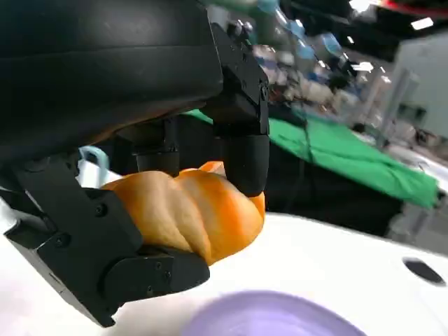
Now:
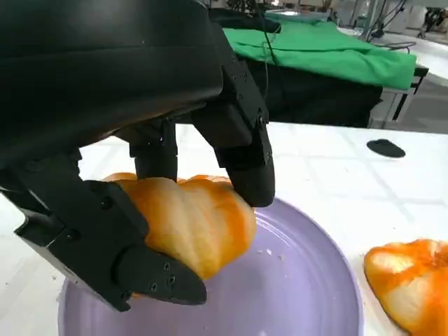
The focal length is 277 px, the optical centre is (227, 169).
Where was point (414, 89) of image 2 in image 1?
[436, 210]
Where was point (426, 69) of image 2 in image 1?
[445, 194]
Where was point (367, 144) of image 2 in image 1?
[406, 263]
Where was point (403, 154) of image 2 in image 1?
[441, 280]
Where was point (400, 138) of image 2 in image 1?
[432, 261]
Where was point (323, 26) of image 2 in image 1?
[342, 130]
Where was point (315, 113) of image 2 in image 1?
[340, 214]
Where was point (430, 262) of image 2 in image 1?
out of view
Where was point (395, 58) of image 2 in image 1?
[418, 178]
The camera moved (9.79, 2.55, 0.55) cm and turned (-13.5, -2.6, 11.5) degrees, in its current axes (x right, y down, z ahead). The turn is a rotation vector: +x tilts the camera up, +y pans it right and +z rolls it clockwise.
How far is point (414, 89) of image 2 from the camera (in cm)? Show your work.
Match in image 1: (436, 210)
Lens distortion: small
With the camera's turn undone = (436, 210) rotated by (13.5, 2.6, -11.5) degrees = (456, 99)
Shift in x = 456 − 414 = 42 px
Pixels from centre = 456 − 227 = 229 px
Depth = (focal length × move right − pixels from centre × move ahead) ÷ shift = (277 × 9.79 − 229 × 0.55) ÷ 42 = (2711.83 − 125.95) ÷ 42 = 2585.88 ÷ 42 = 61.6 cm
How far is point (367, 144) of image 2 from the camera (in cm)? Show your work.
Match in image 1: (406, 263)
Lens distortion: small
With the camera's turn undone = (406, 263) rotated by (13.5, 2.6, -11.5) degrees = (426, 159)
Shift in x = 426 − 367 = 59 px
Pixels from centre = 426 − 227 = 199 px
Depth = (focal length × move right − pixels from centre × move ahead) ÷ shift = (277 × 9.79 − 199 × 0.55) ÷ 59 = (2711.83 − 109.45) ÷ 59 = 2602.38 ÷ 59 = 44.1 cm
